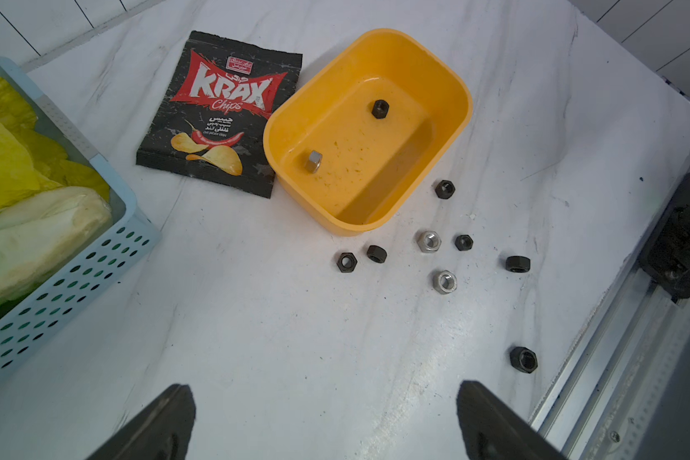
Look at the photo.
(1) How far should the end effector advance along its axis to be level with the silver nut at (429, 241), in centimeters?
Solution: 24.6cm
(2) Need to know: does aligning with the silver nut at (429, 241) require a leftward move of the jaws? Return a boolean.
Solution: False
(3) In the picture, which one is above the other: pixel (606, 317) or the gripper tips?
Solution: Pixel (606, 317)
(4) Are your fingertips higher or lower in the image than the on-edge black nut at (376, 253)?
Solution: Lower
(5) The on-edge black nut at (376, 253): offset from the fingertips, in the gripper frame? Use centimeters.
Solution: 7.3cm right / 7.6cm down / 21.5cm forward
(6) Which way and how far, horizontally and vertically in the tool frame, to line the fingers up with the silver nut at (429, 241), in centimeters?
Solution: 14.5cm right / 7.8cm down
